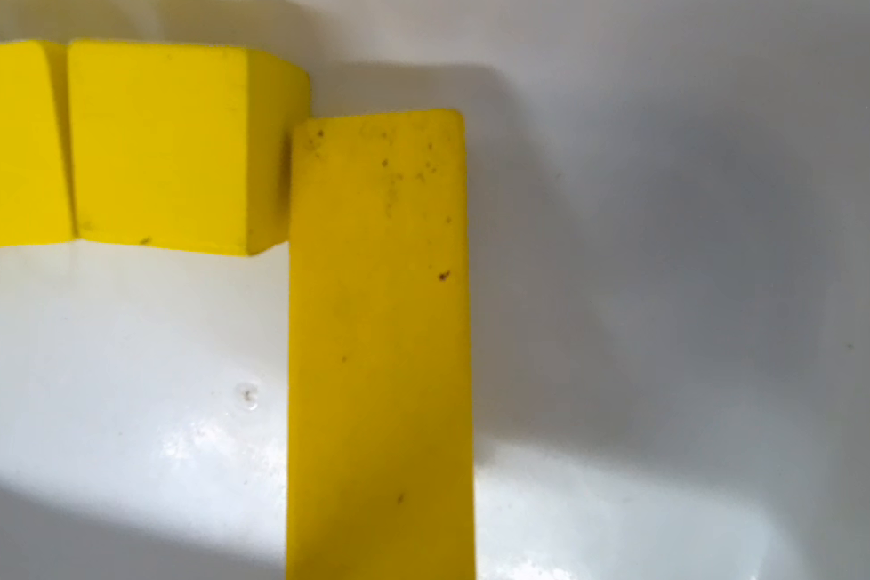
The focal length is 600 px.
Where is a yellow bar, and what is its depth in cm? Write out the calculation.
Pixel: (380, 302)
Opposite edges: (289, 426), (471, 426)
Size in pixels = 471 - 289 = 182 px
Real size ≈ 2.7 cm
Distance = focal length × real size / size in pixels = 600 × 2.7 / 182 = 8.9 cm
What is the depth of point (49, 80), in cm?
9.3
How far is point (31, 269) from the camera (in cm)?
13.7
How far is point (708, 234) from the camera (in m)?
0.108
